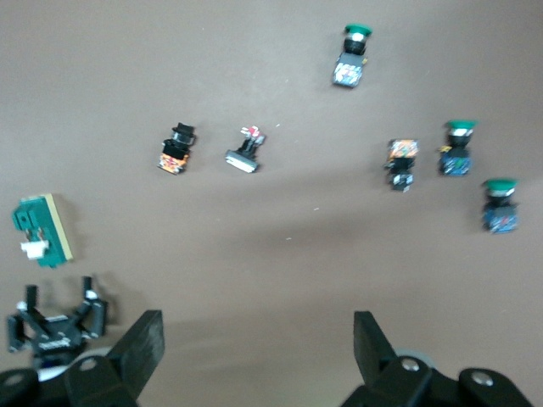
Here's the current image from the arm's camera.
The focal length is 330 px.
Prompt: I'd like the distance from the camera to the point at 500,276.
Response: 0.533 metres

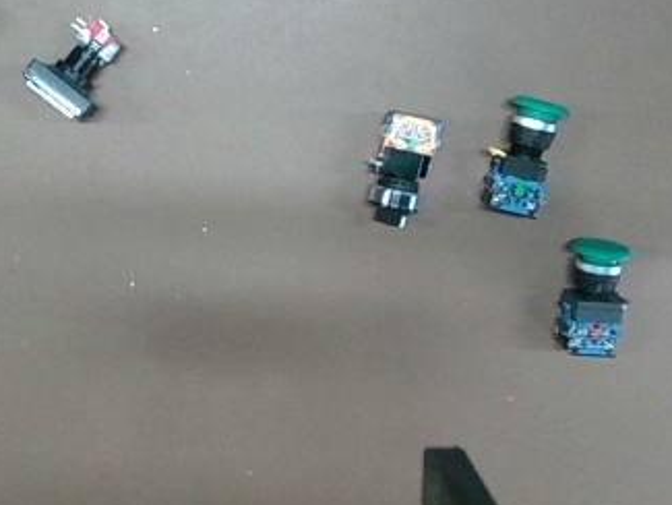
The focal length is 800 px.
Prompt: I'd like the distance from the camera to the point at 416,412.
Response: 0.618 metres

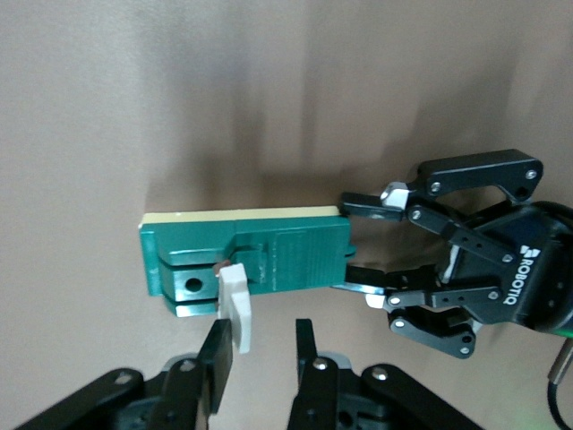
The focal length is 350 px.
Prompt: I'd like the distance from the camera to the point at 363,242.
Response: 0.244 metres

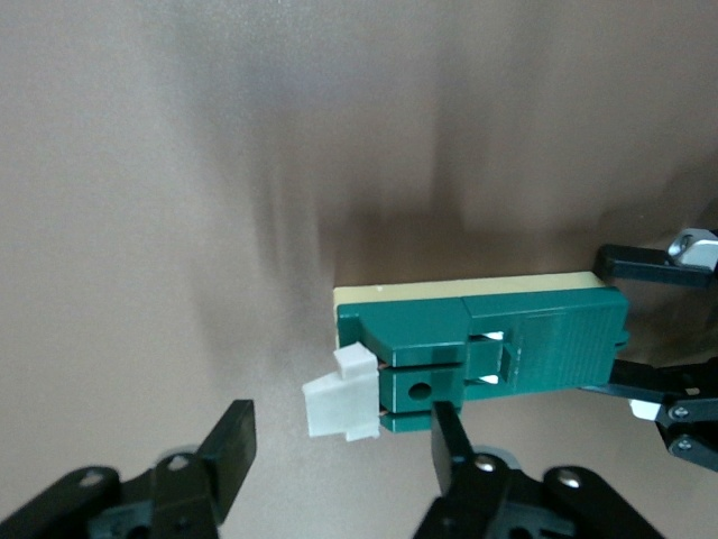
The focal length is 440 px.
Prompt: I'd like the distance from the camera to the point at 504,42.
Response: 0.154 metres

